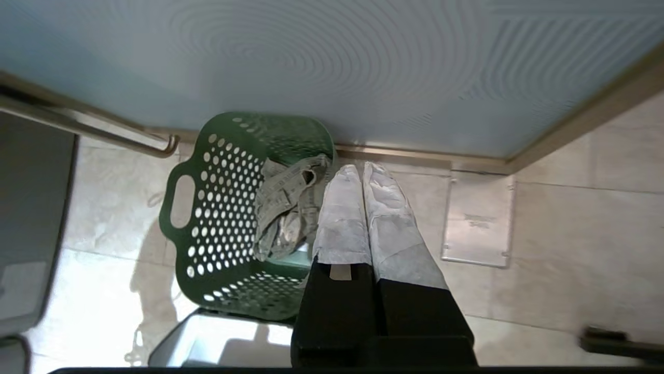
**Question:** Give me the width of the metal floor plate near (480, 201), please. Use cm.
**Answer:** 15.5 cm.

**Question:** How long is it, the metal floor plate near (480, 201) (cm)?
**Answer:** 22.1 cm.

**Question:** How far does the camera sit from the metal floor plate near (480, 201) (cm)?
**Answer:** 82.1 cm.

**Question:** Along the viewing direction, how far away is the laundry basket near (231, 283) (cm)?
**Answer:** 75.3 cm.

